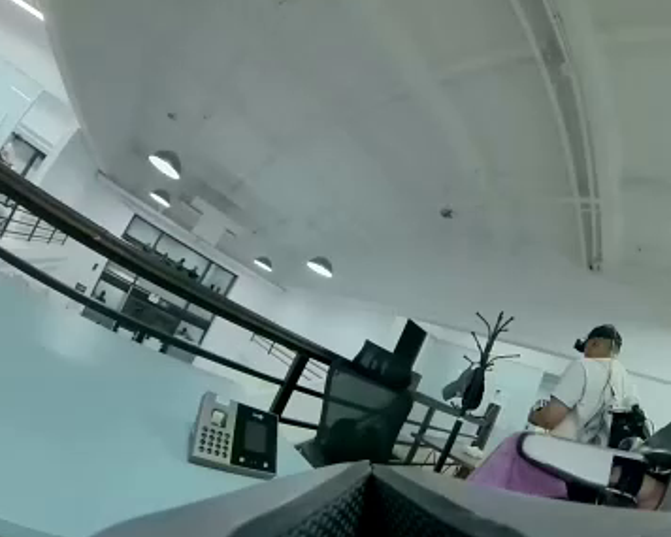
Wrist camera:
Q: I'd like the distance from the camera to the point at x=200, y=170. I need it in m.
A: 5.30
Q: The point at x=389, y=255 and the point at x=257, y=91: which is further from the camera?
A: point at x=389, y=255
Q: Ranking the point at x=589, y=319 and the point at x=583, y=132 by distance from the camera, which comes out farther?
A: point at x=589, y=319
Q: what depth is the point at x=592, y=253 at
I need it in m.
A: 2.75
